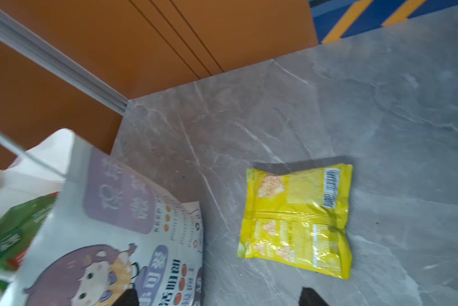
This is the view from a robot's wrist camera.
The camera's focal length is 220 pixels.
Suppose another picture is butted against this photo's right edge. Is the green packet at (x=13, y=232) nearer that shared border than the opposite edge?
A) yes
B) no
B) no

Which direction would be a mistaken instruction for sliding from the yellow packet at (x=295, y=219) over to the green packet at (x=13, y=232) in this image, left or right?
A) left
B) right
B) right

